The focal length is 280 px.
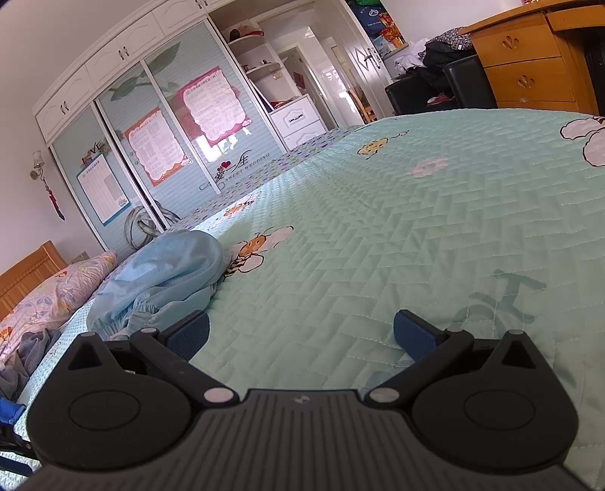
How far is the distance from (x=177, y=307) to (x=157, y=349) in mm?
205

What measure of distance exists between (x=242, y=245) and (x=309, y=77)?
3.225m

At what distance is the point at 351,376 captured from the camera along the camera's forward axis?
13.1cm

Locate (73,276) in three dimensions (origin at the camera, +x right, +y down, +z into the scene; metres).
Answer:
(-1.297, 0.169, 1.205)

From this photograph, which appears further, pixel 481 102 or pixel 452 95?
pixel 452 95

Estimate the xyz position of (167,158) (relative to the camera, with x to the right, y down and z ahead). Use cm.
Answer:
(-121.1, -78.4, 224.6)

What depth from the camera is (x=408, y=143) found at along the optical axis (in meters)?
0.430

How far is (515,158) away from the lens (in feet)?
0.698

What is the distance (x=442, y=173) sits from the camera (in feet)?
0.902

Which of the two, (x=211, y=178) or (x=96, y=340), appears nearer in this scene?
(x=96, y=340)

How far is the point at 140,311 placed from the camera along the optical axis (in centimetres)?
25.1

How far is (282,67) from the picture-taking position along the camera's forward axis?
251.9 cm

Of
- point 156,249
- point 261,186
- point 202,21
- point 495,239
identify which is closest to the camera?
point 495,239

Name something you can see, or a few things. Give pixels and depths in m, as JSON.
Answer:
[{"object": "bed", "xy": [378, 245], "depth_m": 0.223}, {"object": "white wardrobe", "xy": [134, 104], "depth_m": 1.990}, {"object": "open doorway", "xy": [321, 87], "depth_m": 2.984}]

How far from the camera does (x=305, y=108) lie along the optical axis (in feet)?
7.375

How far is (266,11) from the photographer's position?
88.02 inches

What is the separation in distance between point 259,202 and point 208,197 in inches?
77.13

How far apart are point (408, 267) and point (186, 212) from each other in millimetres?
2557
